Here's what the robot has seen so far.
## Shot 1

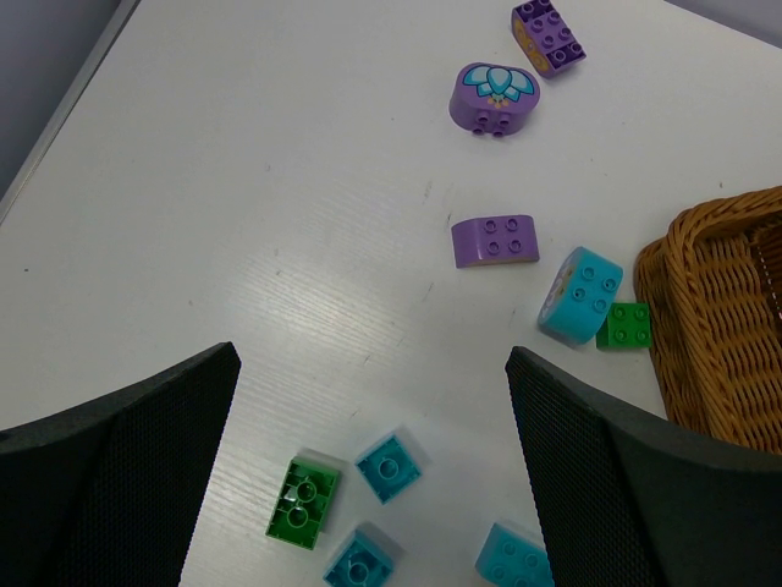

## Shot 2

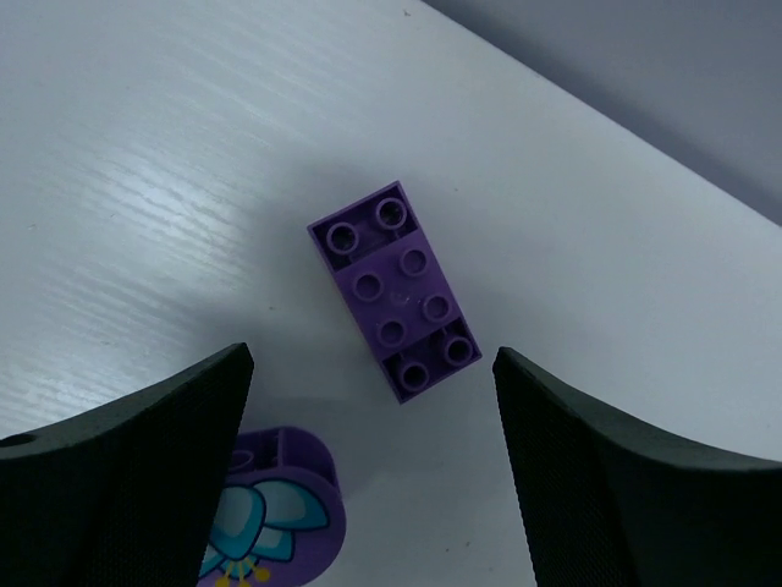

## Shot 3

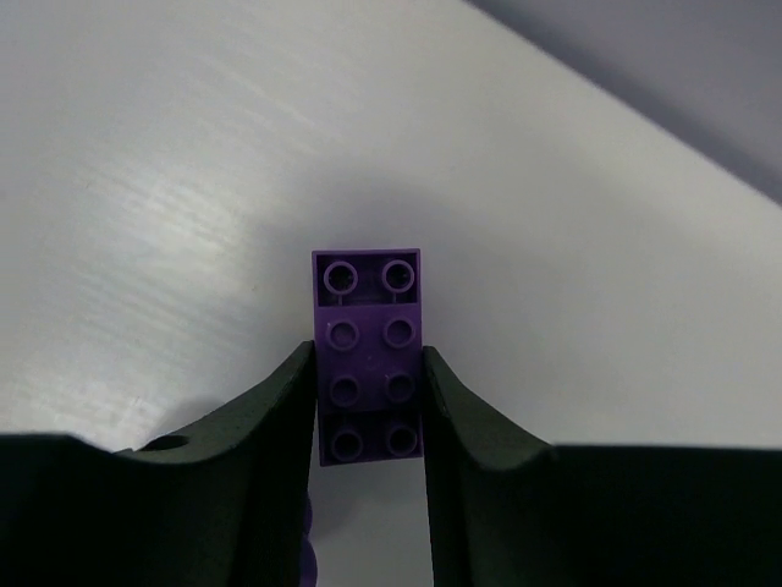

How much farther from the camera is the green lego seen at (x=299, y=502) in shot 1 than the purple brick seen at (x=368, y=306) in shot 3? 173 mm.
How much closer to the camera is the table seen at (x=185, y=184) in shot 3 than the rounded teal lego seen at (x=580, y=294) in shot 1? 178 mm.
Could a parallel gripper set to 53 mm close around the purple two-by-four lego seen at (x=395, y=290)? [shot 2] Yes.
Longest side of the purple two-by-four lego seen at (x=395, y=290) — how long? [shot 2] 61 mm.
